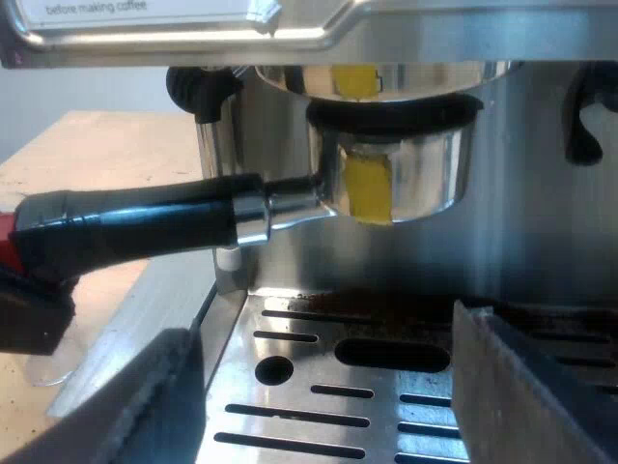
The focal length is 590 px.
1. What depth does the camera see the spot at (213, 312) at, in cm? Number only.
33.6
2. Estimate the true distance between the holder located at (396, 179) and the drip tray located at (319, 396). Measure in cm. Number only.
12.3
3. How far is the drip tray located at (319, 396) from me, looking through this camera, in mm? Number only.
274
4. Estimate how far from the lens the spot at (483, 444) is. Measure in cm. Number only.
10.6
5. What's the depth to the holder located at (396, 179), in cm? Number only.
19.8
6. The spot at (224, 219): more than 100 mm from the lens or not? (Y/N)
Y
